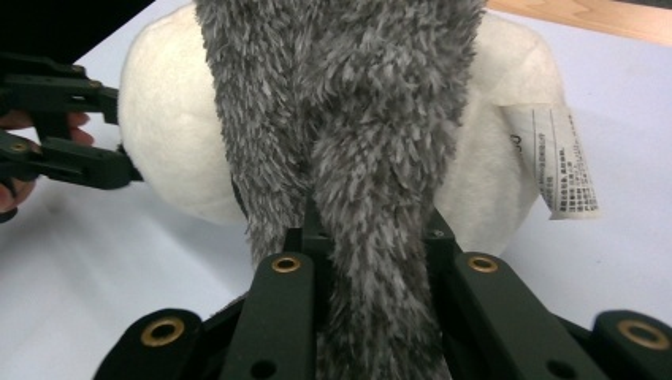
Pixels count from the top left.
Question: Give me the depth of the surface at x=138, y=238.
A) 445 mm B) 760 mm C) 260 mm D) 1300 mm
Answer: C

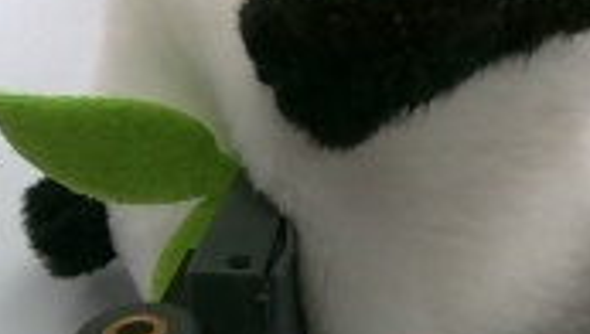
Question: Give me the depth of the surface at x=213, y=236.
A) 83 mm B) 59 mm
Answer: A

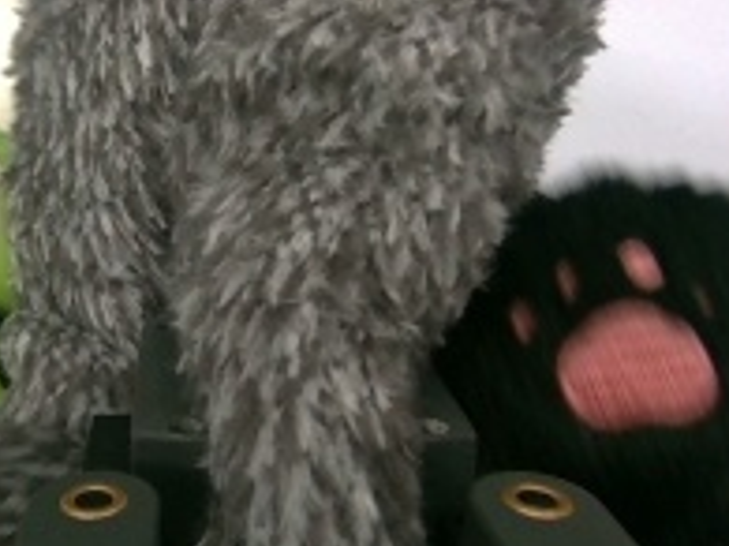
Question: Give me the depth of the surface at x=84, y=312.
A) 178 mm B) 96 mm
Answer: B

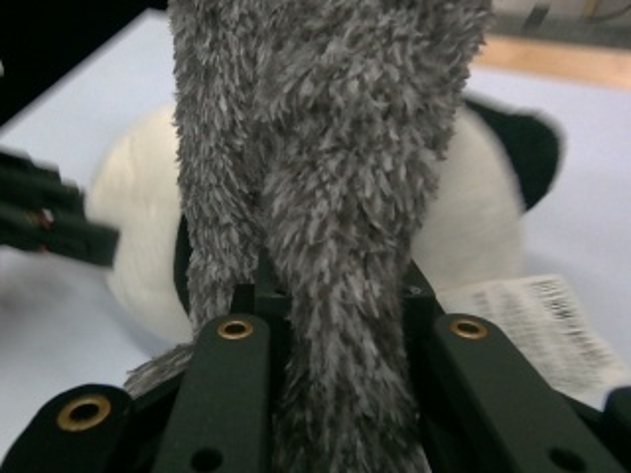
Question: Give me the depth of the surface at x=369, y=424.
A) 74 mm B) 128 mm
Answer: A

